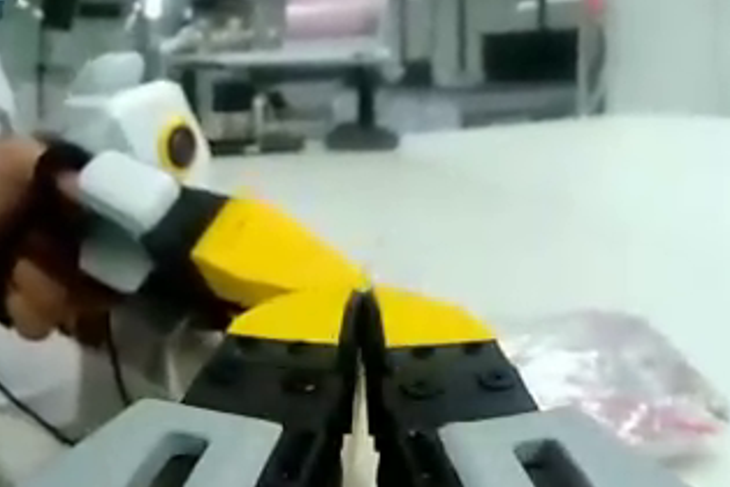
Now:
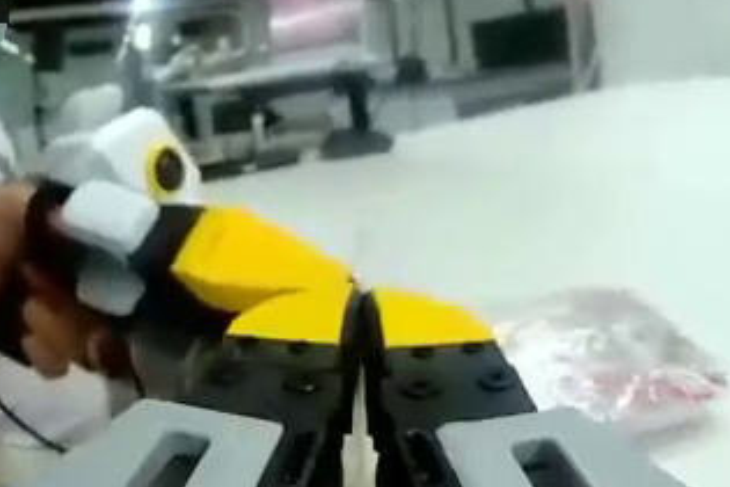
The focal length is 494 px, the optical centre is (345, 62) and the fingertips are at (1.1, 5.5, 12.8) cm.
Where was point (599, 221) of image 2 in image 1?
[606, 244]
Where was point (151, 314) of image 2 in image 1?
[152, 292]
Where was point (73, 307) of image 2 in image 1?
[70, 274]
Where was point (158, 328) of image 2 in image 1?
[153, 303]
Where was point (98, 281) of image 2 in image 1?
[103, 253]
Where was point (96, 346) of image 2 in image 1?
[76, 310]
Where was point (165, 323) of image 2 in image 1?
[163, 301]
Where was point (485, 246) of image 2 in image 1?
[492, 257]
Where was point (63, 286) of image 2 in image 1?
[65, 253]
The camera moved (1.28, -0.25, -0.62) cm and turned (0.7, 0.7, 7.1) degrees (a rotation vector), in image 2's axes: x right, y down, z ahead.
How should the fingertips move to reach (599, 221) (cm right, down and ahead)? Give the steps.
Match in image 1: (606, 244)
Lens distortion: too large to triangulate
Depth ≈ 27.3 cm
Right of the camera ≈ 16.1 cm
Down from the camera ≈ 10.1 cm
From the fingertips = (right, down, depth) - fingertips = (16.1, 10.1, 27.3) - (1.1, 5.5, 12.8) = (15.0, 4.6, 14.5) cm
Between the fingers? no
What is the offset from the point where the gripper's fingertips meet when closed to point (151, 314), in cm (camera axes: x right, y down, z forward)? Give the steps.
Match in image 1: (152, 292)
Lens distortion: too large to triangulate
Depth ≈ 13.7 cm
Right of the camera ≈ -6.3 cm
Down from the camera ≈ 8.2 cm
From the fingertips = (right, down, depth) - fingertips = (-6.3, 8.2, 13.7) - (1.1, 5.5, 12.8) = (-7.4, 2.7, 0.9) cm
Between the fingers? no
